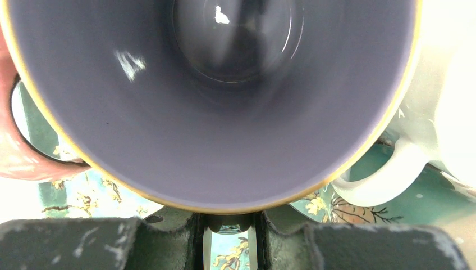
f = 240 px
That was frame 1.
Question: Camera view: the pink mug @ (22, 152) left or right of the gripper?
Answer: Left.

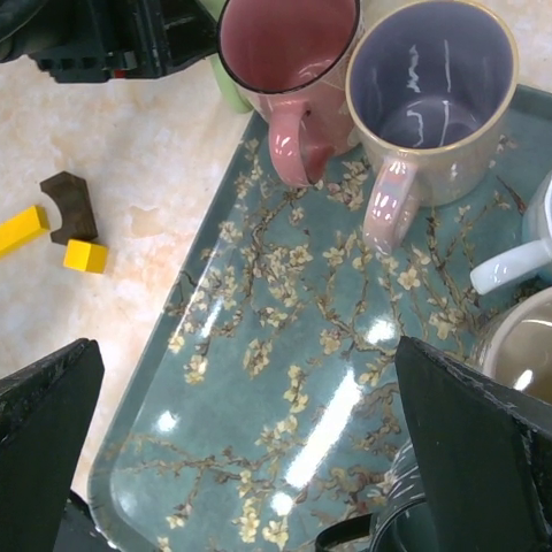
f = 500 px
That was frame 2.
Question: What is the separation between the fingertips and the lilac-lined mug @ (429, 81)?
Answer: 264 mm.

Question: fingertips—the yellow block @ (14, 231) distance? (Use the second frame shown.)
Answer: 408 mm.

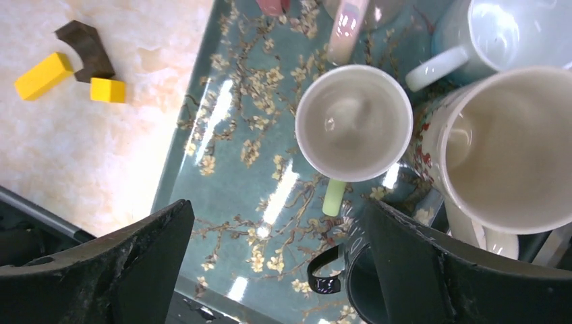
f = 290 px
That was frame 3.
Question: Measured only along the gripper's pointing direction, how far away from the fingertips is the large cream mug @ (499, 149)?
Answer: 83 mm.

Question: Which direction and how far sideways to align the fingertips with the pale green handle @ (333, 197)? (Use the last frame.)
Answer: 41 mm to the right.

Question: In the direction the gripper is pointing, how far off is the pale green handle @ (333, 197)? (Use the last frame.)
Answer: 45 mm.

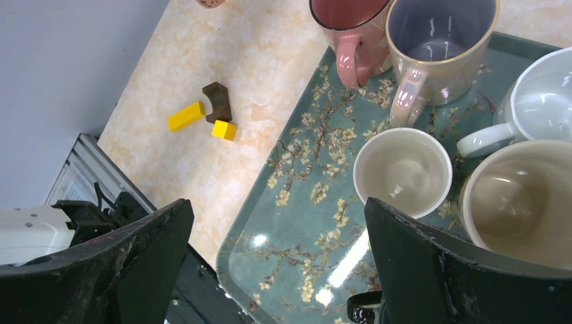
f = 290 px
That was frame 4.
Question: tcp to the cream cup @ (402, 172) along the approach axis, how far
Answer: 132 mm.

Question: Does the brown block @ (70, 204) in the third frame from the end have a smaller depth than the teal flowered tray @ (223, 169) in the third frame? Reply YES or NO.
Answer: NO.

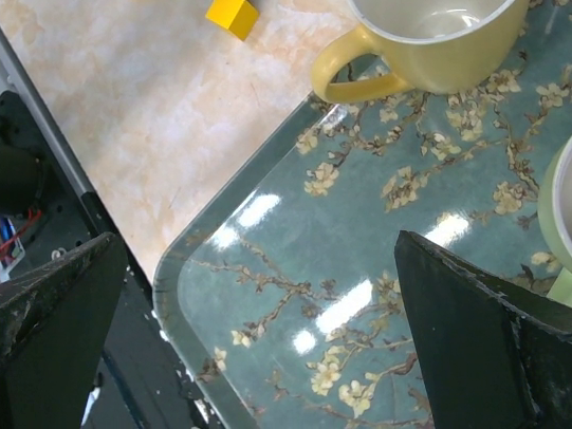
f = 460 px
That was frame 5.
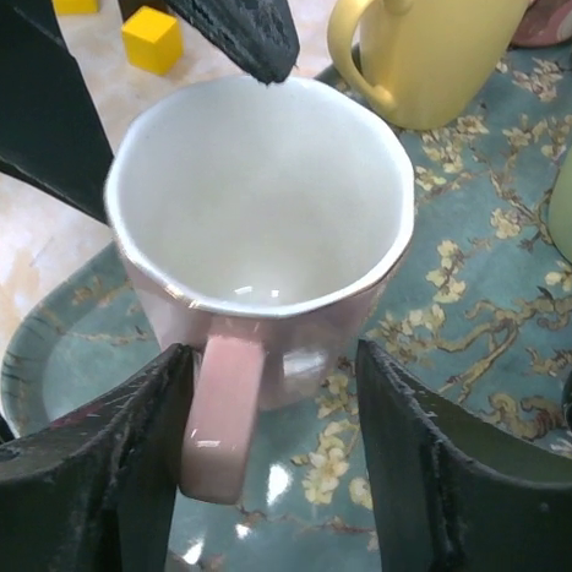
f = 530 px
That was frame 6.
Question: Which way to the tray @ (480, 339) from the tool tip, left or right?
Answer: Right.

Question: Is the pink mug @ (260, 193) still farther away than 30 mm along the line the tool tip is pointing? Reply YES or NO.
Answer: YES.

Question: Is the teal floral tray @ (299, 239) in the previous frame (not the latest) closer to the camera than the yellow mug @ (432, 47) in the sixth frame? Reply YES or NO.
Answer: NO.

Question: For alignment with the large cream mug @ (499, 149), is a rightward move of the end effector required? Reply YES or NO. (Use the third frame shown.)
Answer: YES.

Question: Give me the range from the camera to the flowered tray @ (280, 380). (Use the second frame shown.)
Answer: 385 mm.

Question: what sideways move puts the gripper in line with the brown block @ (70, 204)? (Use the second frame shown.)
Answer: 172 mm to the left.

